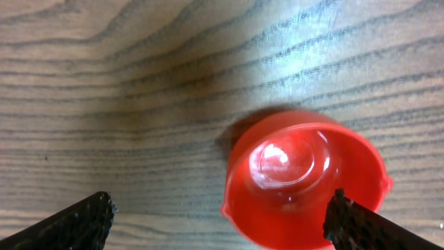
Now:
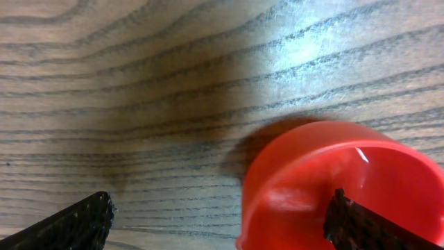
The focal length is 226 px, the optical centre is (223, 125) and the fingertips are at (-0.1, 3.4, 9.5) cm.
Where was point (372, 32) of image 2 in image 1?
[345, 51]
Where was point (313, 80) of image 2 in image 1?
[298, 89]
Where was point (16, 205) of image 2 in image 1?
[52, 194]
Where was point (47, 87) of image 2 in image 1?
[80, 94]
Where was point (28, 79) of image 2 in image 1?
[64, 88]
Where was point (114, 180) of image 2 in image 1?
[134, 172]
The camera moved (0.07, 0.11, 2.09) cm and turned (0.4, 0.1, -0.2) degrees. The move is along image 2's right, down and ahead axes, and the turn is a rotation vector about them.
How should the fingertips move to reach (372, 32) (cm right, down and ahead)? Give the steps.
Match in image 1: (345, 51)
Lens distortion: small
Without the rotation = (345, 51) rotated by (-0.4, -0.1, 0.2) degrees = (344, 53)
Disparity in x = 344 - 372 = -28 px
Pixels from centre = 344 - 223 = 121 px
Depth = (focal length * move right - pixels from centre * move ahead) / disparity = (226 * 0.07 - 121 * 2.09) / (-28) = (15.82 - 252.89) / (-28) = -237.07 / (-28) = 8.5 cm
Right of the camera = (x - centre x) * depth / focal length = (372 - 223) * 8.5 / 226 = 5.6 cm
Down from the camera = (y - centre y) * depth / focal length = (32 - 125) * 8.5 / 226 = -3.5 cm
From the fingertips = (right, down, depth) - fingertips = (5.6, -3.5, 8.5) - (-0.1, 3.4, 9.5) = (5.7, -6.9, -1.0) cm
Between the fingers? no
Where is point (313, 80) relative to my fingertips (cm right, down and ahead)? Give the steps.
Match in image 1: (298, 89)
Lens distortion: small
Without the rotation = (298, 89) rotated by (-0.4, -0.1, 0.2) degrees = (298, 91)
Disparity in x = 298 - 313 = -15 px
Pixels from centre = 298 - 223 = 75 px
Depth = (focal length * move right - pixels from centre * move ahead) / disparity = (226 * 0.07 - 75 * 2.09) / (-15) = (15.82 - 156.75) / (-15) = -140.93 / (-15) = 9.4 cm
Right of the camera = (x - centre x) * depth / focal length = (313 - 223) * 9.4 / 226 = 3.7 cm
Down from the camera = (y - centre y) * depth / focal length = (80 - 125) * 9.4 / 226 = -1.9 cm
From the fingertips = (right, down, depth) - fingertips = (3.7, -1.9, 9.4) - (-0.1, 3.4, 9.5) = (3.8, -5.3, -0.1) cm
Between the fingers? no
